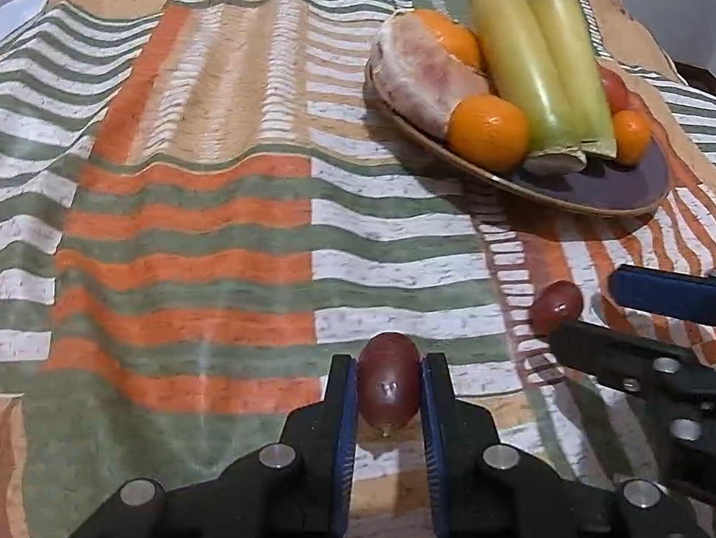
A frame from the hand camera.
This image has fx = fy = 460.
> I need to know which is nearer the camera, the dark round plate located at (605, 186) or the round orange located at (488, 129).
The round orange
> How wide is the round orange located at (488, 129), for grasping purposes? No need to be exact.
Approx. 0.04 meters
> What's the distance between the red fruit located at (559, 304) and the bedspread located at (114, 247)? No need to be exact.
Approx. 0.18 meters
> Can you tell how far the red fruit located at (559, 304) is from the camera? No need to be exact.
Approx. 0.17 meters
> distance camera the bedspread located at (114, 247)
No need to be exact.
Approx. 0.16 meters
